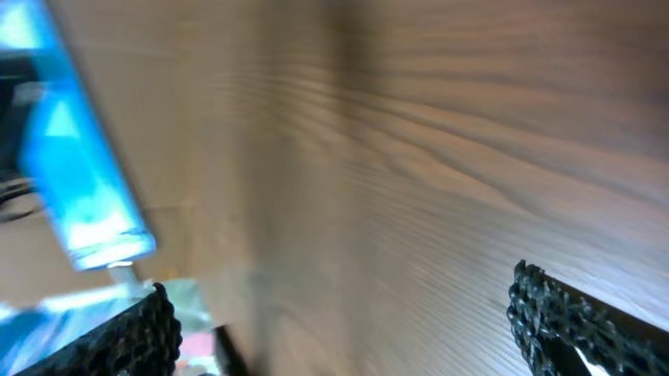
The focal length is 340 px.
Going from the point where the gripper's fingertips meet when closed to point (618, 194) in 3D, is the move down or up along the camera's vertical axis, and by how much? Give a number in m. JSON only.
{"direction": "up", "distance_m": 0.032}

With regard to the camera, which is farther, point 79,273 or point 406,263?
point 79,273

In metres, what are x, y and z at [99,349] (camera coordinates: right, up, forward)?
(-0.046, -0.032, 0.066)

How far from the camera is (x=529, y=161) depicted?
0.484 feet

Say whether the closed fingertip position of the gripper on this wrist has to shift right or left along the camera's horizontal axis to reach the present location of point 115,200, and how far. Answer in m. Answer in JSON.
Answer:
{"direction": "left", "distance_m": 0.121}

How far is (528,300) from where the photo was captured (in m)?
0.086

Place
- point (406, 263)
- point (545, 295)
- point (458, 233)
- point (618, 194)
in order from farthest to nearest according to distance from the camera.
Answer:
point (406, 263)
point (458, 233)
point (618, 194)
point (545, 295)

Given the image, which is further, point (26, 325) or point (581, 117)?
point (26, 325)

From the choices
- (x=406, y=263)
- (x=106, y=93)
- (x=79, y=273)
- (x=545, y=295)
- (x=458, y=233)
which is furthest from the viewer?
(x=79, y=273)

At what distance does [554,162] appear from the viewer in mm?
139

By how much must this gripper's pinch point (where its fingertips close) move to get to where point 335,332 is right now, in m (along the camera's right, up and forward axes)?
(0.003, -0.094, 0.202)

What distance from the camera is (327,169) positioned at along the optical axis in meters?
0.292

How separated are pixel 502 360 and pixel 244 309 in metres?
0.436

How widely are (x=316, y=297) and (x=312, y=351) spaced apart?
6.0 centimetres

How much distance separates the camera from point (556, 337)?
76 mm

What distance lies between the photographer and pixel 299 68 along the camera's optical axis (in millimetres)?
326

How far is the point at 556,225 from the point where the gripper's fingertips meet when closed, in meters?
0.106

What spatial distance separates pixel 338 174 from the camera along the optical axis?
0.279 meters

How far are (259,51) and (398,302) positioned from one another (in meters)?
0.331

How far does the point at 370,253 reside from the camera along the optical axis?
0.248m

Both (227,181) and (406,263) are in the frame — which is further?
(227,181)

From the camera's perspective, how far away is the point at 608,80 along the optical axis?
122mm

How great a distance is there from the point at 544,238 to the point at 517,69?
0.075 metres

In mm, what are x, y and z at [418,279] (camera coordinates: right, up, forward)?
(54, -57, 208)

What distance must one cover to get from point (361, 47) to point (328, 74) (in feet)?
0.152

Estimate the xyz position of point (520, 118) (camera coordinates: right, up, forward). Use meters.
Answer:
(0.084, 0.030, 0.150)

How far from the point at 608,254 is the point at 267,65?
1.191 ft
